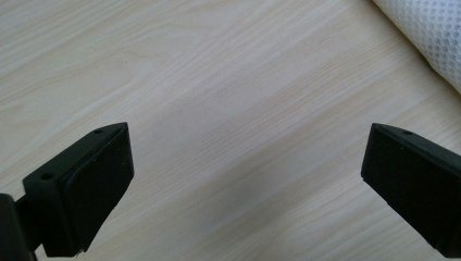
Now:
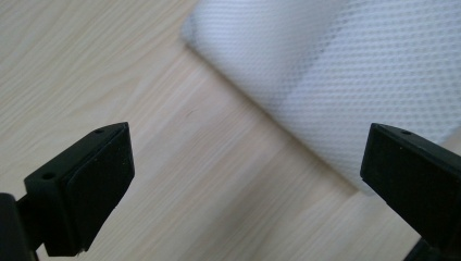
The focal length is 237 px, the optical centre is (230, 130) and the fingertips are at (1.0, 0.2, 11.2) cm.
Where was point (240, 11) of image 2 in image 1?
out of view
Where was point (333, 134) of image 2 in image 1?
out of view
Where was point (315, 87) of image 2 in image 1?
out of view
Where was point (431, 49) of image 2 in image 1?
out of view
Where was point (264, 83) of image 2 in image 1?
[431, 19]
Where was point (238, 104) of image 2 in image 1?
[387, 39]
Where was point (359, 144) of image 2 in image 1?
out of view
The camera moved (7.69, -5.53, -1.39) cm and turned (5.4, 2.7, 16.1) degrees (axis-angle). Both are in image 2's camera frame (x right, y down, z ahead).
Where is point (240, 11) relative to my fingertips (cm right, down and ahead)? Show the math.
Match in image 1: out of view, so can't triangulate
Depth by eye ≈ 20.3 cm
Right of the camera = (x - centre x) · depth / focal length = (240 - 230) · 20.3 / 237 = 0.9 cm
Down from the camera = (y - centre y) · depth / focal length = (11 - 130) · 20.3 / 237 = -10.2 cm
Offset = (right, down, depth) - fingertips = (0.9, -10.2, 20.3) - (1.0, 0.2, 11.2) = (-0.1, -10.4, 9.1) cm
Between the fingers? no
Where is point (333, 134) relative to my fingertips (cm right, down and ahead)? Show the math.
Match in image 1: out of view, so can't triangulate
Depth by eye ≈ 17.0 cm
Right of the camera = (x - centre x) · depth / focal length = (333 - 230) · 17.0 / 237 = 7.4 cm
Down from the camera = (y - centre y) · depth / focal length = (134 - 130) · 17.0 / 237 = 0.3 cm
Offset = (right, down, depth) - fingertips = (7.4, 0.3, 17.0) - (1.0, 0.2, 11.2) = (6.4, 0.1, 5.8) cm
Between the fingers? no
